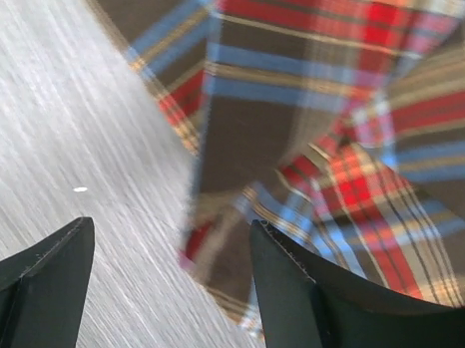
- Estimate the left/right move needed to align the gripper with the plaid cloth at pixel <389, 142>.
(A) 13 centimetres to the left (B) 13 centimetres to the right
- B
